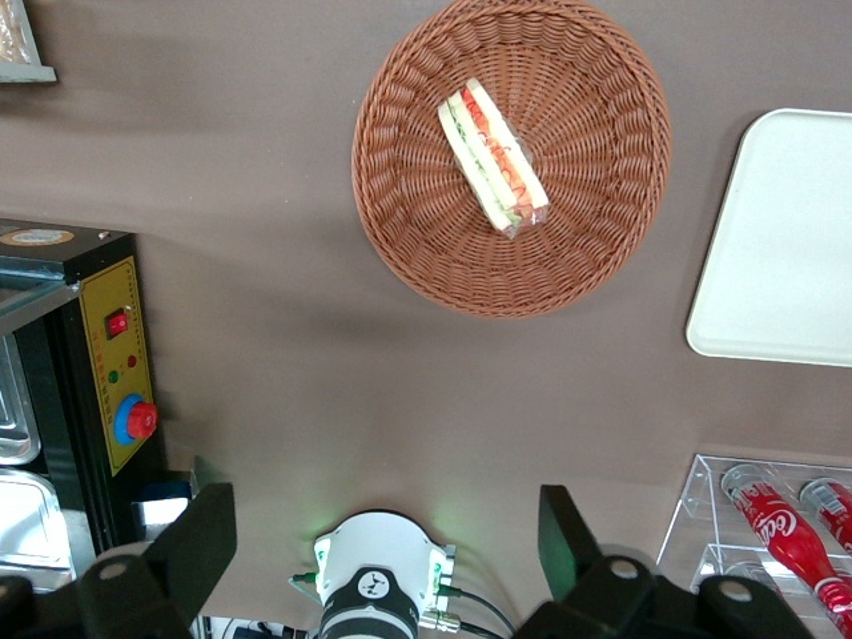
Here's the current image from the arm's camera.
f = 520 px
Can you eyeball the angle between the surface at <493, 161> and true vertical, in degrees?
Approx. 47°

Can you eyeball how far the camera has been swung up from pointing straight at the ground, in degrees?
Approx. 23°

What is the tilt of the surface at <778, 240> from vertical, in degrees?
Approx. 89°

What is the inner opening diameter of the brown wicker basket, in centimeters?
Approx. 27.4 cm

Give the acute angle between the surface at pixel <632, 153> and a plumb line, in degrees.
Approx. 28°

